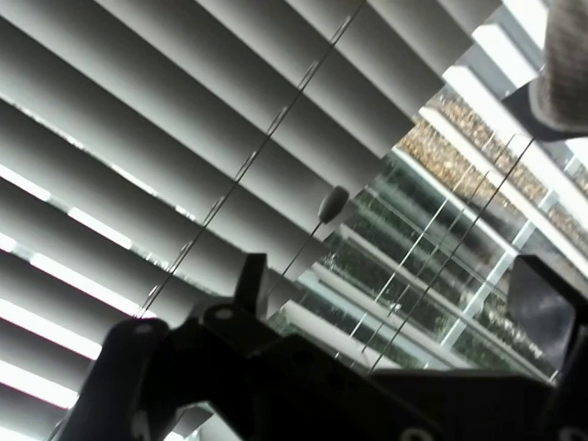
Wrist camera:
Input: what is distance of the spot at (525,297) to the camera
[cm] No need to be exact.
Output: Estimated at 15 cm.
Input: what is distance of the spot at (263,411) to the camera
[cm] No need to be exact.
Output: Estimated at 10 cm.
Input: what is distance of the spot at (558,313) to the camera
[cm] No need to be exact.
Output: Estimated at 13 cm.
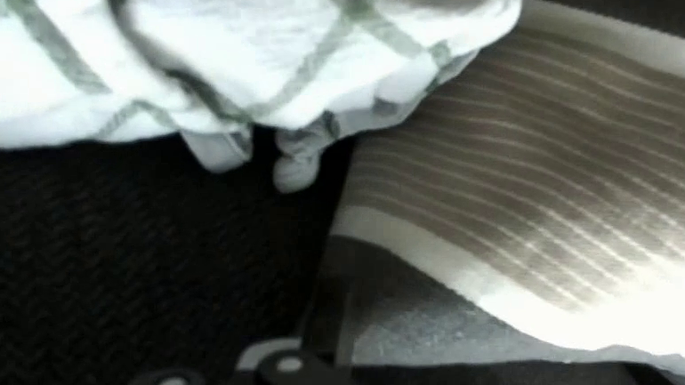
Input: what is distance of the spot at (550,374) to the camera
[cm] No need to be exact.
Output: Estimated at 22 cm.
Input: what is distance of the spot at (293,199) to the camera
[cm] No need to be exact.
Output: Estimated at 19 cm.
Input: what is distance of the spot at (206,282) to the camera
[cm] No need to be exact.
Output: Estimated at 17 cm.
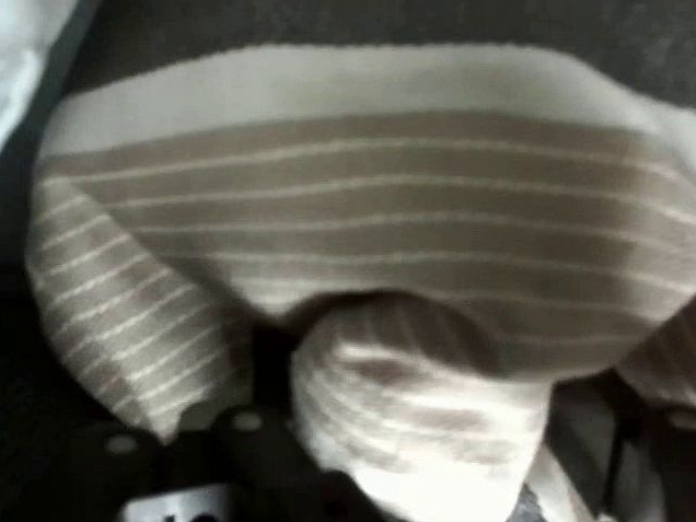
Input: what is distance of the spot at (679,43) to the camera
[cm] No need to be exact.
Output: Estimated at 11 cm.
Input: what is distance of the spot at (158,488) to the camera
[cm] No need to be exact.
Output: Estimated at 11 cm.
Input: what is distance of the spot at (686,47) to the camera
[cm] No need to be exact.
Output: Estimated at 11 cm.
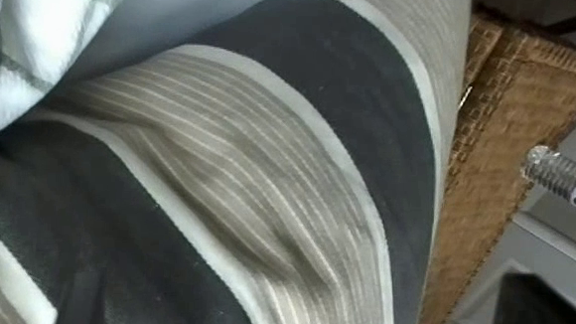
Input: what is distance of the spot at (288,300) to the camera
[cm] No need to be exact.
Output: Estimated at 29 cm.
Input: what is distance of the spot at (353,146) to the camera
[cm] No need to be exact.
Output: Estimated at 34 cm.
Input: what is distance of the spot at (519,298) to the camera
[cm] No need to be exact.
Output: Estimated at 16 cm.
